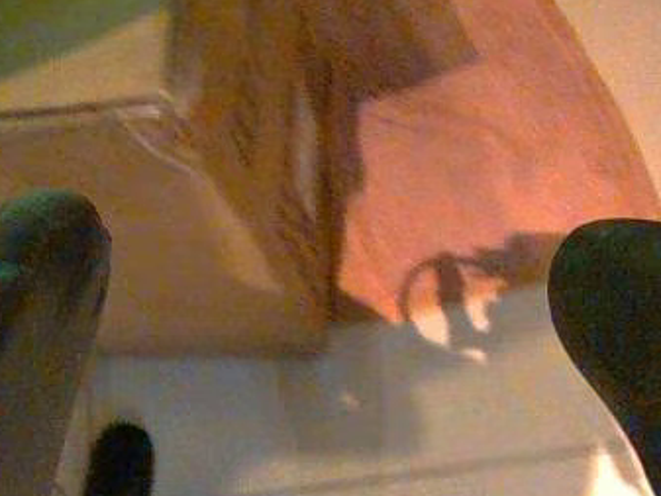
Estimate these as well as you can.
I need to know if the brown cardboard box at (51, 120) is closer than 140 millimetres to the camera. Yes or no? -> no
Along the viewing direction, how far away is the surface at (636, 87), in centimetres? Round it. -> 78 centimetres
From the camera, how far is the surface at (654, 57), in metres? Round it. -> 0.79 metres
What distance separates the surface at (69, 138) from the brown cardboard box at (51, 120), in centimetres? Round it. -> 1 centimetre
